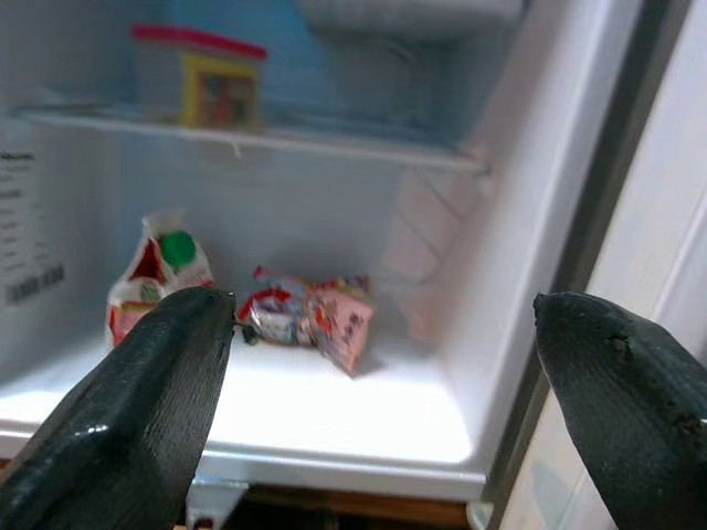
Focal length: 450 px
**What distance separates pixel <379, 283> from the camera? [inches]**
18.3in.

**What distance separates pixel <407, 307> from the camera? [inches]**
18.2in.

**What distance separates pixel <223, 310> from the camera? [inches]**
3.6in.

